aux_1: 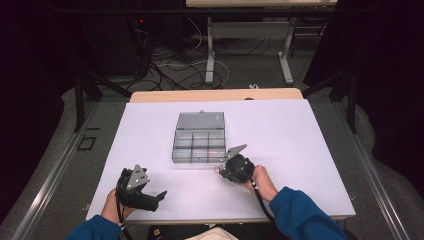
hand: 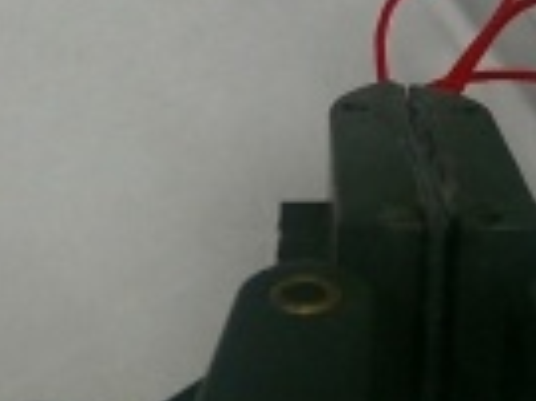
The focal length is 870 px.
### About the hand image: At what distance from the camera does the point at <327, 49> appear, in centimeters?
13.2

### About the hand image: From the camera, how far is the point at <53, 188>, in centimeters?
13.0

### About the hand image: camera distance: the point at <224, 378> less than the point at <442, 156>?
Yes

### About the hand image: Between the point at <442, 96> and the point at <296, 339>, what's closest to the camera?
point at <296, 339>

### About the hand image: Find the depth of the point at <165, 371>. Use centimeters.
12.3

